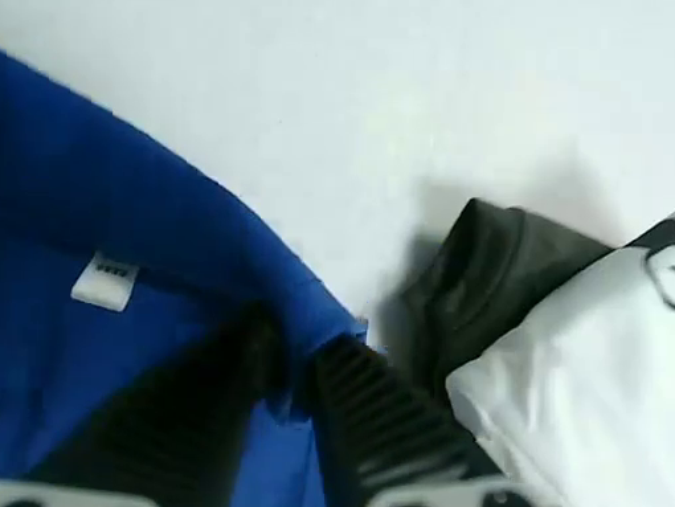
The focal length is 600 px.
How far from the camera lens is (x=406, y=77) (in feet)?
0.935

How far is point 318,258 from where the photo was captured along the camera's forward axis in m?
0.268

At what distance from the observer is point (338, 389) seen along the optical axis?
110mm

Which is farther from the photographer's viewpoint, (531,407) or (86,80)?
(86,80)

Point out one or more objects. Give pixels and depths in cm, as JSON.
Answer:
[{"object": "white tag", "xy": [102, 283], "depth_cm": 23.0}]

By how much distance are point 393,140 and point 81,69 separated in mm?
144

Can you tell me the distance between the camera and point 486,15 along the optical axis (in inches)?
11.65

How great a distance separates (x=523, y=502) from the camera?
0.261ft

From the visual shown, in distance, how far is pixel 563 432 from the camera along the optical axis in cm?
20.3

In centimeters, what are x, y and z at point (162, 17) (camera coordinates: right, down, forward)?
(-8.0, -10.7, 26.7)

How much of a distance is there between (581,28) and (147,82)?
0.705 ft

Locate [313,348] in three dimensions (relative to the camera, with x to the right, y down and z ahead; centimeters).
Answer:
(-0.5, 2.0, 12.5)

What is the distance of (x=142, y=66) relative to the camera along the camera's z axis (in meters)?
0.263

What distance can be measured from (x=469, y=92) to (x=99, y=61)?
0.172 metres

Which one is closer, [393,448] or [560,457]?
[393,448]

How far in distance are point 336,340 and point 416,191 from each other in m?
0.165

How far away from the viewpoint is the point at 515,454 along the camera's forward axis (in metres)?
0.203

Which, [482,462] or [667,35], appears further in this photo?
[667,35]
